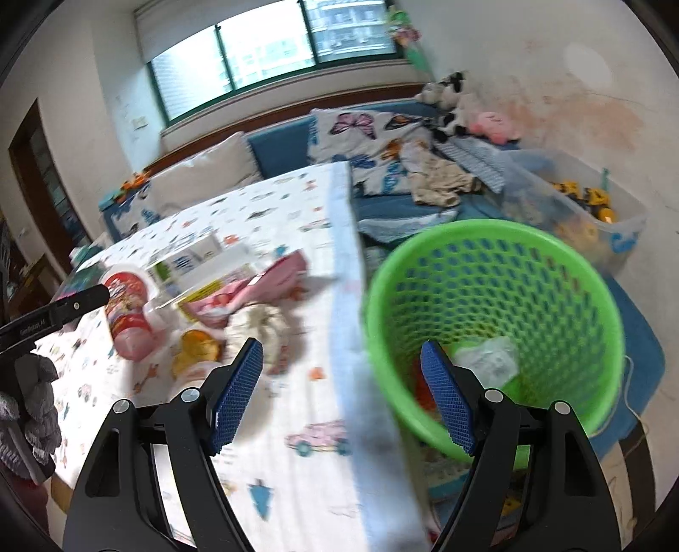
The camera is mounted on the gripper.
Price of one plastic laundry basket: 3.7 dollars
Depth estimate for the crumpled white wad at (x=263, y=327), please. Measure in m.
From where the picture was taken, the crumpled white wad at (x=263, y=327) is about 0.198 metres away.
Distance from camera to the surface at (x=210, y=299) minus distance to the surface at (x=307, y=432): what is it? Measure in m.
From the viewpoint, the surface at (x=210, y=299) is farther than the surface at (x=307, y=432) by approximately 0.047 metres.
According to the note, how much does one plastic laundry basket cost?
3.7 dollars
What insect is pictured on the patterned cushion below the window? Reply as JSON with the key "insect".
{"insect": "butterfly"}
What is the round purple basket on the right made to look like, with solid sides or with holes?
The basket is green rather than purple, and its sides are full of holes.
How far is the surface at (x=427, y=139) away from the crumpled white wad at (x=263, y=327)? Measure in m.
The surface at (x=427, y=139) and the crumpled white wad at (x=263, y=327) are 1.212 metres apart.
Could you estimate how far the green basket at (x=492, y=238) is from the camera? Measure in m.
The green basket at (x=492, y=238) has a depth from the camera of 0.282 metres.
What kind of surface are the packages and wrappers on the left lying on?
They are lying on a table covered with a white, printed cloth that has a pale blue edge.
